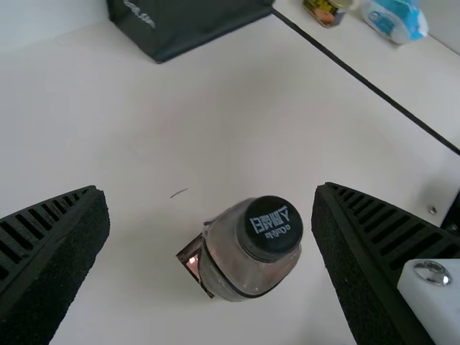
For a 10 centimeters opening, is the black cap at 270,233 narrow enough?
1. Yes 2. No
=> 1
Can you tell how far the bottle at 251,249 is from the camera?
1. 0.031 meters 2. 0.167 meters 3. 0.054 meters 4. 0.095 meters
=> 2
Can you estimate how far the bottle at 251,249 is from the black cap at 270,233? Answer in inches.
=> 0.6 inches
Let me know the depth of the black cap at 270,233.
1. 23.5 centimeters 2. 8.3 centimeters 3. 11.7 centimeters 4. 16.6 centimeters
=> 4
